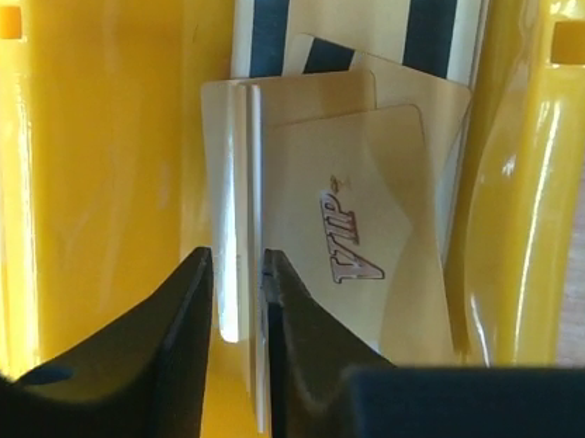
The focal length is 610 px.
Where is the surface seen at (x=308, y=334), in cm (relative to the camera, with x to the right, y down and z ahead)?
(0.2, 1.7, 9.3)

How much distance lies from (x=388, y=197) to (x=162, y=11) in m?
0.086

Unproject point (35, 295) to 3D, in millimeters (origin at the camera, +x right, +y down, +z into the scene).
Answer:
(-61, 18, 141)

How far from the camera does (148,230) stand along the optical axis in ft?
0.586

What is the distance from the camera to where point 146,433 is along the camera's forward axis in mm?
78

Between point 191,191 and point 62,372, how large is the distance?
0.409ft

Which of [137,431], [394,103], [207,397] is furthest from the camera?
[207,397]

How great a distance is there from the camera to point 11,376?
0.149 metres

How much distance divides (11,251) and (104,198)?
0.027m

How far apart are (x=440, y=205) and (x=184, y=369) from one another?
0.099 meters

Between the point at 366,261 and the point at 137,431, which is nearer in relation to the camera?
the point at 137,431

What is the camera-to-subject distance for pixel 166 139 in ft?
0.598

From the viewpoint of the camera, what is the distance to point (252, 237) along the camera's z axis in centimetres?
18.6

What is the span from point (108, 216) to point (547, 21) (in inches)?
4.45

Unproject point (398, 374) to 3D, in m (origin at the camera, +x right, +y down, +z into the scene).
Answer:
(0.006, 0.009, 0.035)

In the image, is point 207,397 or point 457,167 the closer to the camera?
point 457,167

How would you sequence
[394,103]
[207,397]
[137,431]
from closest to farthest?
[137,431] → [394,103] → [207,397]

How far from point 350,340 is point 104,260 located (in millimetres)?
90

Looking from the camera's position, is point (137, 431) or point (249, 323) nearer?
point (137, 431)

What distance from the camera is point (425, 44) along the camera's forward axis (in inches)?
6.75

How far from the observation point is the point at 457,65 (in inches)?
6.72

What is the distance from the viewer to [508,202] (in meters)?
0.116

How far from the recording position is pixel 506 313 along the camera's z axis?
118mm
